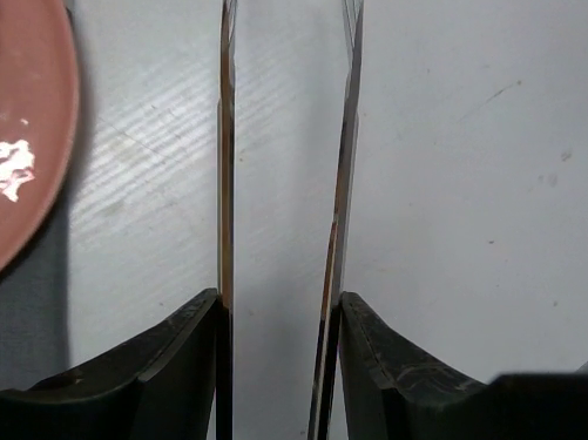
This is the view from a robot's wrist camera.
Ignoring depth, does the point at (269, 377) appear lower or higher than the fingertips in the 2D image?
lower
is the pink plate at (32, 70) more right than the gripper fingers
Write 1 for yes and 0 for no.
0
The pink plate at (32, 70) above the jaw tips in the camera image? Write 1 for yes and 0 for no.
1
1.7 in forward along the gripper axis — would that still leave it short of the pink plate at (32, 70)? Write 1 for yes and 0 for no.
1
